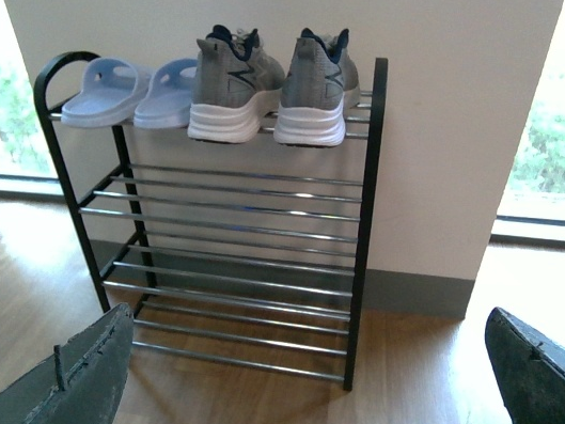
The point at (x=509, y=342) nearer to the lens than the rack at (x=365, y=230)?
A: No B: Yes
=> B
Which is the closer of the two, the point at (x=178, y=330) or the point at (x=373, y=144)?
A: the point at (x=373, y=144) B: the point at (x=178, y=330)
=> A
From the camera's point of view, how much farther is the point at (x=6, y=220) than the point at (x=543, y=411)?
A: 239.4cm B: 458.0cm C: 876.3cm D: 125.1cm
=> D
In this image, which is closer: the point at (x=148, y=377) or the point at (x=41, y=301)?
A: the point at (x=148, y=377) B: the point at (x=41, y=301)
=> A
